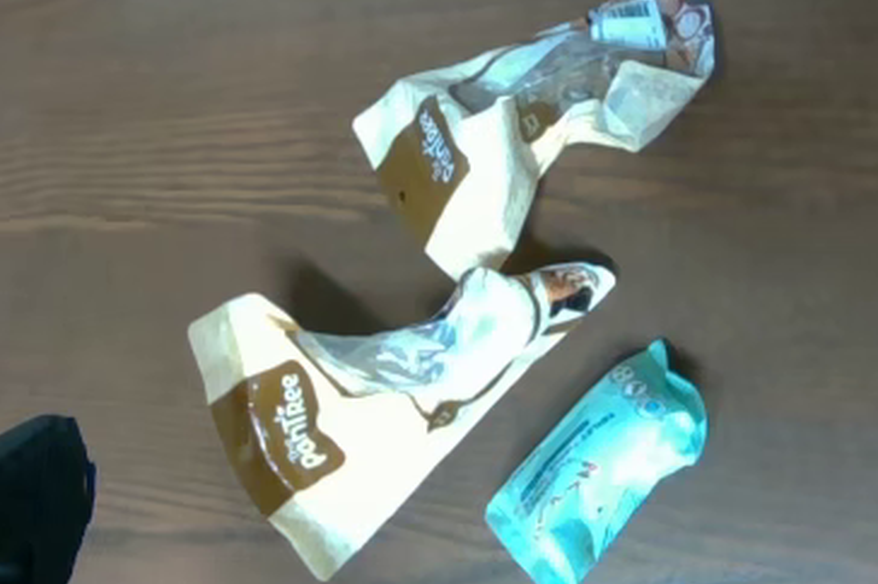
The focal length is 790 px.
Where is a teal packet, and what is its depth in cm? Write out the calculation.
Pixel: (628, 438)
Opposite edges: (519, 561), (682, 379)
Span in the image = sqrt((682 - 519)**2 + (561 - 379)**2) = 244 px
True span ~ 11.2 cm
Distance = focal length * true span / span in the image = 790 * 11.2 / 244 = 36.3 cm
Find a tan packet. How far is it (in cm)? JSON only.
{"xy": [466, 129], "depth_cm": 41.9}
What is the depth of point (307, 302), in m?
0.479
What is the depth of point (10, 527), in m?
0.085
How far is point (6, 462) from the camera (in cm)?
8.4
